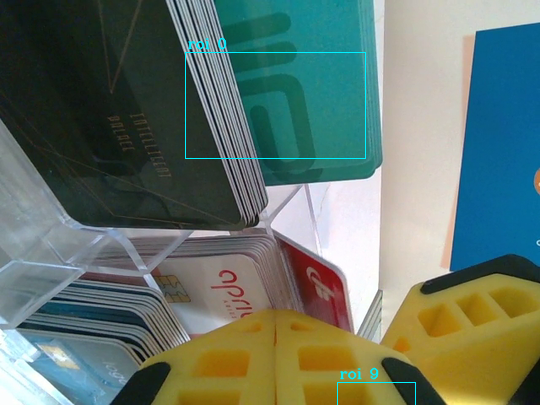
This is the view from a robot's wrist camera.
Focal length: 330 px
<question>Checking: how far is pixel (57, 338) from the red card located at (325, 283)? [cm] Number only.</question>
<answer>6.7</answer>
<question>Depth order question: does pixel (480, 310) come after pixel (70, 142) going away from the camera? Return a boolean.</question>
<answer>True</answer>
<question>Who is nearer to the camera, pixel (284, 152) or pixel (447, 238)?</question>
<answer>pixel (284, 152)</answer>
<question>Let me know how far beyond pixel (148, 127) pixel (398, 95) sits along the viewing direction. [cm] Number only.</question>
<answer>51.9</answer>
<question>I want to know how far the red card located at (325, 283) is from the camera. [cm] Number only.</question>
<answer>8.1</answer>
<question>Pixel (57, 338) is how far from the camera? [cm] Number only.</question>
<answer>8.0</answer>
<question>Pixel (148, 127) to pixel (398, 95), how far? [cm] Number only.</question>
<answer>60.1</answer>
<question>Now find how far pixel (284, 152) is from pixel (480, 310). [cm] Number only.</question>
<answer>8.2</answer>
